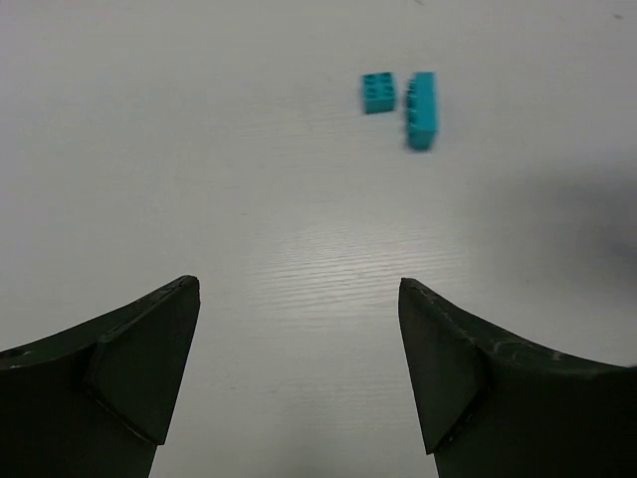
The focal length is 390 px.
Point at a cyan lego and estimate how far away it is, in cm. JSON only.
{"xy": [379, 92], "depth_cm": 37.8}
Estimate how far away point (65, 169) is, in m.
0.402
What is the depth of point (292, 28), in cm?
43.3
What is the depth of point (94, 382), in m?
0.080
